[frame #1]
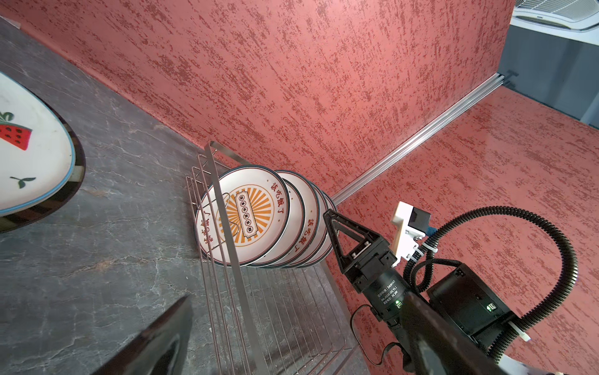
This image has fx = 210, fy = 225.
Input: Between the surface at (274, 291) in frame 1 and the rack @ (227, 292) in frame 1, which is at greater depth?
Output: The surface at (274, 291) in frame 1 is the more distant one.
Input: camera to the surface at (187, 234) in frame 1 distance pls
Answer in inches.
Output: Roughly 14.9in.
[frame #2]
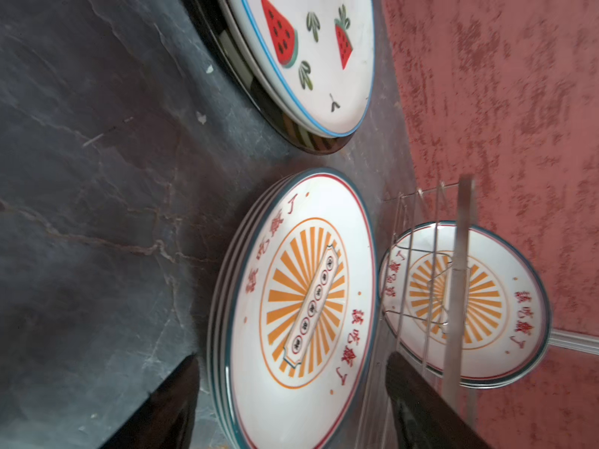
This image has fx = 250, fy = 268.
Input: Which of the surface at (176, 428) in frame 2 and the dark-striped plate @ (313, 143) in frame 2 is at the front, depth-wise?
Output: The surface at (176, 428) in frame 2, I think.
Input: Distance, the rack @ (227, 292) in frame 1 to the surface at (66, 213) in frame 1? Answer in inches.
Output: ~9.5in
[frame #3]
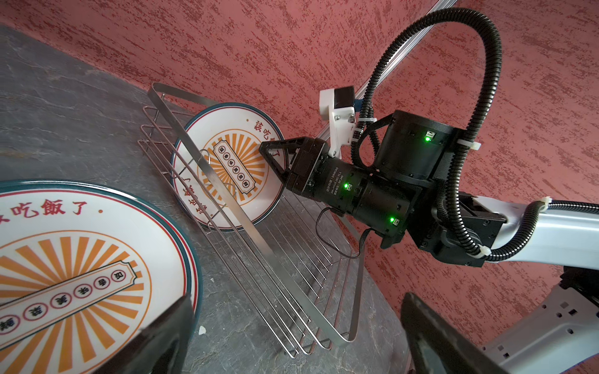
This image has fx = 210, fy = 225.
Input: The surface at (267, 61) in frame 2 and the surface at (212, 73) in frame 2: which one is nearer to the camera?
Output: Pretty sure it's the surface at (267, 61) in frame 2.
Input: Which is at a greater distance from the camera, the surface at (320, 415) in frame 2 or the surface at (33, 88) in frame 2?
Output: The surface at (320, 415) in frame 2 is further.
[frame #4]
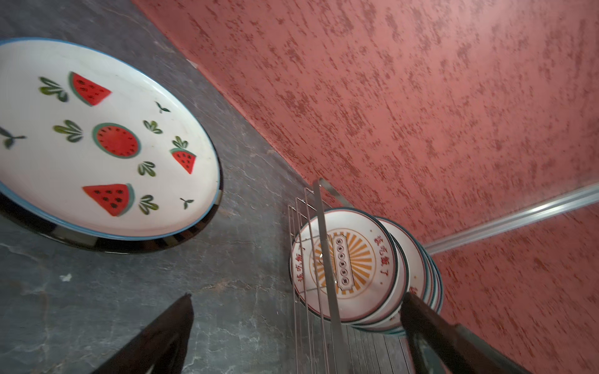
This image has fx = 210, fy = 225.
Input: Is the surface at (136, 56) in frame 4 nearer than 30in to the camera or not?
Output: yes
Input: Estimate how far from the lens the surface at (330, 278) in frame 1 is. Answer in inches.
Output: Depth: 31.6in.
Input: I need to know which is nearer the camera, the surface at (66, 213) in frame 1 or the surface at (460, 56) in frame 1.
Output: The surface at (66, 213) in frame 1 is closer.
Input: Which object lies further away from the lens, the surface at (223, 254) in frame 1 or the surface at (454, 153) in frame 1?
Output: The surface at (454, 153) in frame 1 is farther.
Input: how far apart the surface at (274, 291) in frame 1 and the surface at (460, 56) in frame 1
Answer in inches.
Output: Looks like 34.7in.
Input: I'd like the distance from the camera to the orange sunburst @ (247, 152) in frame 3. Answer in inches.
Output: Estimated at 12.8in.
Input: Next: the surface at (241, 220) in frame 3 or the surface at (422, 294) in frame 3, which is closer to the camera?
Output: The surface at (241, 220) in frame 3, it seems.
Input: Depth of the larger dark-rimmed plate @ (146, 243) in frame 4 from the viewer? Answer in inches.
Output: The camera is 7.8in from the larger dark-rimmed plate @ (146, 243) in frame 4.
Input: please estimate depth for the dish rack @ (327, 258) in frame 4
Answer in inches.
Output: That's 11.8in.
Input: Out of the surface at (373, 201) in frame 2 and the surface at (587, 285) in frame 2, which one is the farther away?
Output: The surface at (587, 285) in frame 2 is further.
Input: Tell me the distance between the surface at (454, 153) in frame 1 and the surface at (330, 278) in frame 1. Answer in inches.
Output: Somewhere around 26.1in.
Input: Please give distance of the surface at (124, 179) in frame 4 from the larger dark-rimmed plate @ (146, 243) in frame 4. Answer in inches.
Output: About 2.5in, straight-line.
